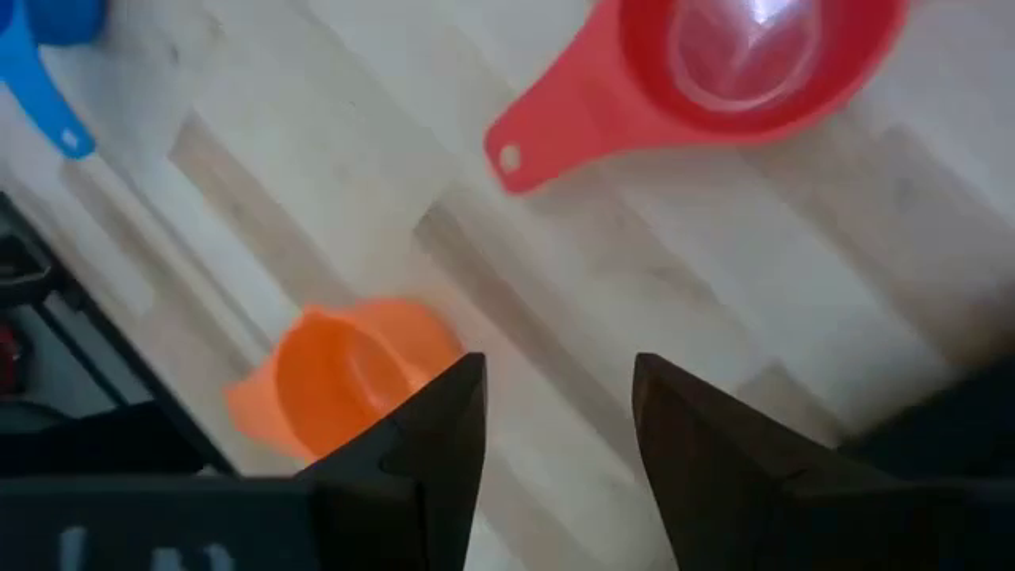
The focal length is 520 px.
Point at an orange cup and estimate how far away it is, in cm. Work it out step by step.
Pixel: (357, 356)
Opposite edges: (252, 435), (418, 305)
Size in the image = √((418 − 252)² + (435 − 305)²) = 211 px
Actual size ≈ 11.3 cm
Depth = focal length × actual size ÷ size in the image = 520 × 11.3 ÷ 211 = 27.8 cm
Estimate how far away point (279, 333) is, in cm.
31.4
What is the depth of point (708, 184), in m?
0.206
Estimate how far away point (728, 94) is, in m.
0.192
